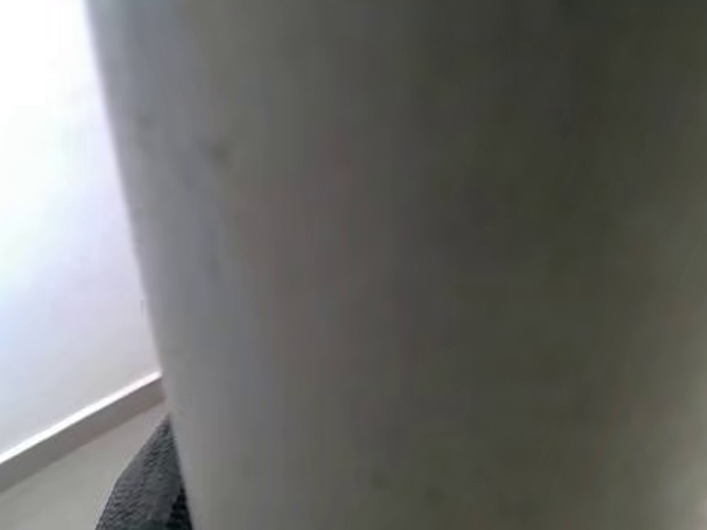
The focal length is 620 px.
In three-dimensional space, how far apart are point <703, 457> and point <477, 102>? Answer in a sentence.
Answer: That's roughly 4.0 cm.
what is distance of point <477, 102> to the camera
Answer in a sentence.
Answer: I'd estimate 4.0 cm.
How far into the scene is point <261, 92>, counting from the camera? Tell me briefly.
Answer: Roughly 4.2 cm from the viewpoint.
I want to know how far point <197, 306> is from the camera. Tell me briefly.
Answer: Close to 5.3 cm.
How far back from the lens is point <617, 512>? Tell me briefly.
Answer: 5.5 cm, roughly.
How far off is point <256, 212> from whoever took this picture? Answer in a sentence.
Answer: Point <256, 212> sits about 4.6 cm away.
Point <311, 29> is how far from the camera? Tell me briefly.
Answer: About 4.0 cm.
